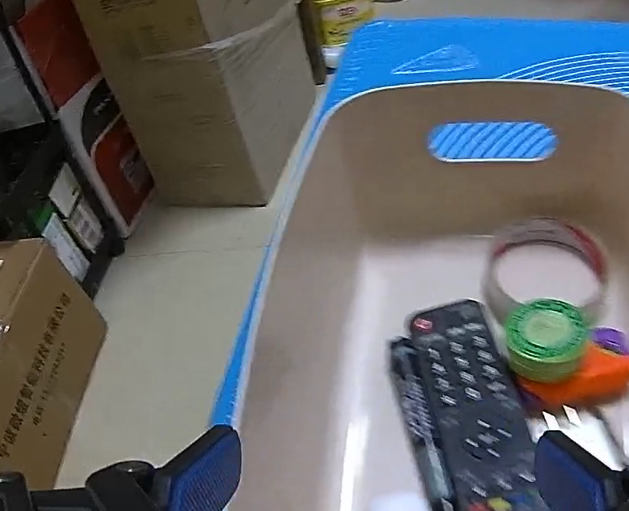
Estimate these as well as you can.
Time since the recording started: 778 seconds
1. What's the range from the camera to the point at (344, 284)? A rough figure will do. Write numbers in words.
thirty-nine centimetres
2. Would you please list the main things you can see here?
Bin, remote control, tape roll, green round container, cardboard boxes, gripper
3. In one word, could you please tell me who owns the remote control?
Unknown
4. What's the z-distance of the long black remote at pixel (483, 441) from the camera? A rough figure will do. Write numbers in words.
twenty-nine centimetres
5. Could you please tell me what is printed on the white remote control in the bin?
The remote control in the bin is actually black, not white.
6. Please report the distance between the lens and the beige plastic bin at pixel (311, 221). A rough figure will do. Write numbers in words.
thirty-three centimetres
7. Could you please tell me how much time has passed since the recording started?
778 seconds have passed since the recording started.
